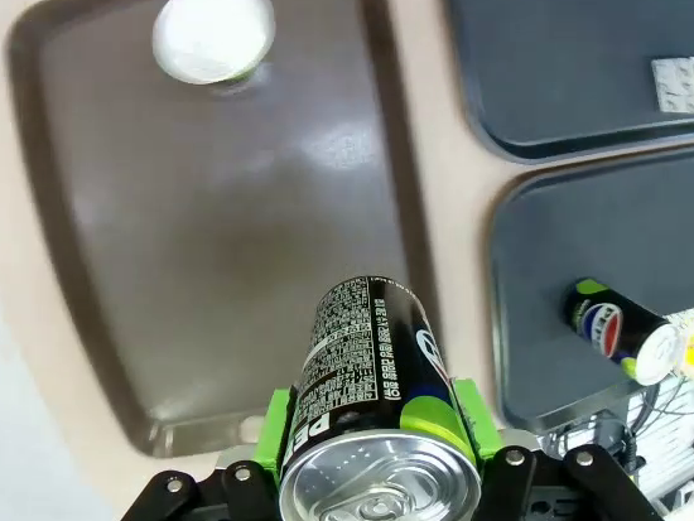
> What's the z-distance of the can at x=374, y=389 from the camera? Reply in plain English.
The camera is 4.6 inches from the can at x=374, y=389.
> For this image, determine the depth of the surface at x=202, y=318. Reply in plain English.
Looks like 13.9 inches.
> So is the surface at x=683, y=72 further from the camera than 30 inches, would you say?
no
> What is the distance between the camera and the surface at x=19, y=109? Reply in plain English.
That's 10.6 inches.
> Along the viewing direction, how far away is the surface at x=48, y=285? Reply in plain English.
Somewhere near 13.0 inches.
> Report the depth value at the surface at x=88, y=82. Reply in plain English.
I'd say 11.4 inches.
